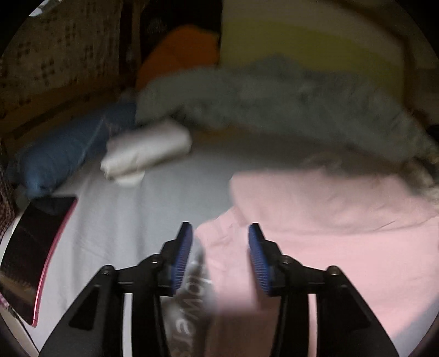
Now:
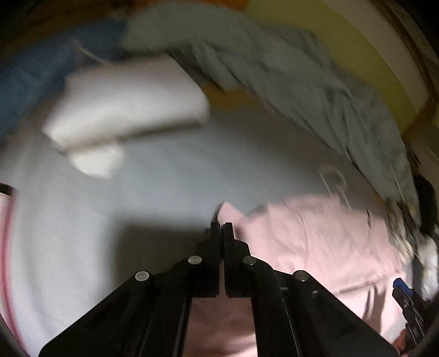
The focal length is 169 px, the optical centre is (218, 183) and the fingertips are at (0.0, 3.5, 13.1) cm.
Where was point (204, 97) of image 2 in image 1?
[188, 134]
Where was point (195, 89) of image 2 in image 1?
[182, 131]
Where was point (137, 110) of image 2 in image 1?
[149, 150]
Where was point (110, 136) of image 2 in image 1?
[136, 167]
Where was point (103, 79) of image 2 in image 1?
[128, 139]
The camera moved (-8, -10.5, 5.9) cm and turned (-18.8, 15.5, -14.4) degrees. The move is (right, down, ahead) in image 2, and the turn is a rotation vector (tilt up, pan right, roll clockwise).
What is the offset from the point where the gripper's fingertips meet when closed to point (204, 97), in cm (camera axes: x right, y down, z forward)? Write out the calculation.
Same point in image 1: (188, 134)
Lens distortion: small
With the camera's turn undone = (188, 134) rotated by (18.8, -15.5, 14.4) degrees = (152, 42)
Disparity in y = 42 - 97 = -55 px
Pixels from centre = 42 - 183 = -141 px
Depth = (focal length * move down - pixels from centre * move ahead) / disparity = (169 * (-10.5) - (-141) * 5.9) / (-55) = (-1774.5 - (-831.9)) / (-55) = -942.6 / (-55) = 17.1 cm
Right of the camera ≈ -1.6 cm
Down from the camera ≈ -9.5 cm
Offset = (right, down, depth) - fingertips = (-1.6, -9.5, 17.1) - (0.0, 3.5, 13.1) = (-1.6, -13.0, 4.0) cm
Is that point where the fingertips would close? no
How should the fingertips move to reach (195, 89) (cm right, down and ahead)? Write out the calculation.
Same point in image 1: (182, 131)
Lens distortion: large, but it mostly cancels out here
With the camera's turn undone = (182, 131) rotated by (18.8, -15.5, 14.4) degrees = (145, 34)
Disparity in y = 34 - 89 = -55 px
Pixels from centre = 34 - 183 = -149 px
Depth = (focal length * move down - pixels from centre * move ahead) / disparity = (169 * (-10.5) - (-149) * 5.9) / (-55) = (-1774.5 - (-879.1)) / (-55) = -895.4 / (-55) = 16.3 cm
Right of the camera ≈ -2.5 cm
Down from the camera ≈ -10.3 cm
Offset = (right, down, depth) - fingertips = (-2.5, -10.3, 16.3) - (0.0, 3.5, 13.1) = (-2.5, -13.8, 3.2) cm
Is that point where the fingertips would close? no
